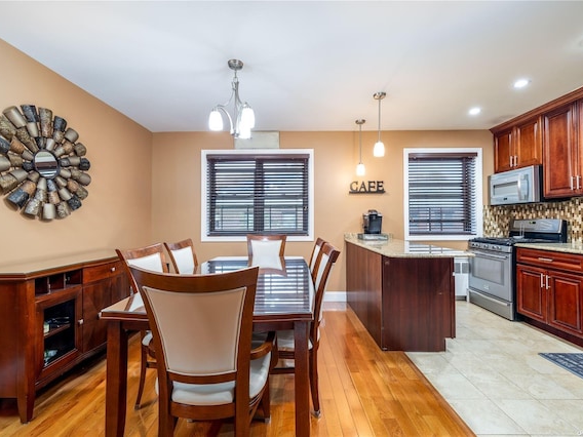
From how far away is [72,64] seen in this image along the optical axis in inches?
88.0

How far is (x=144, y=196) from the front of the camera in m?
3.77

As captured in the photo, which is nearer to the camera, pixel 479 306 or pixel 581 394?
pixel 581 394

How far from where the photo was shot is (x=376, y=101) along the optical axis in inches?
119

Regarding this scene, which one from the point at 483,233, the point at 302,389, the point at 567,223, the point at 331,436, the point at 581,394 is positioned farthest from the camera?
the point at 483,233

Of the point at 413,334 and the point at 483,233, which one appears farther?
the point at 483,233

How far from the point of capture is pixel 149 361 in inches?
62.6

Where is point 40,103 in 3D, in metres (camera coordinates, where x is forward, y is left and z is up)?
(2.21, 2.08, 0.96)

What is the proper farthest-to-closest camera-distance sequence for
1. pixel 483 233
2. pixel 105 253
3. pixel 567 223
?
1. pixel 483 233
2. pixel 567 223
3. pixel 105 253

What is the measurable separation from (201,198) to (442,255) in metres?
3.14

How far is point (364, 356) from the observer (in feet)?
8.02

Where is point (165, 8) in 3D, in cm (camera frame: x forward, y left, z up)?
(166, 78, 129)

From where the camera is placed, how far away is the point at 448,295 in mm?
2487

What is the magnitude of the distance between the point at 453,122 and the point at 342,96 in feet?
6.01

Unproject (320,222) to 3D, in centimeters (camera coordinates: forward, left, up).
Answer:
(400, -42, -5)

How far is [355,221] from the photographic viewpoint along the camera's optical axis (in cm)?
402

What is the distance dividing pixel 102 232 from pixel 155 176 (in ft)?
4.26

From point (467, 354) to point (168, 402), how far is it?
2534mm

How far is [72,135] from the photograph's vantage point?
2.47 m

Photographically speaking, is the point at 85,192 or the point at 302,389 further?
the point at 85,192

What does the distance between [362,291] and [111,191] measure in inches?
123

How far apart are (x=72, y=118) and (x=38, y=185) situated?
79cm

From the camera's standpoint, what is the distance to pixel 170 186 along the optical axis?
13.1ft
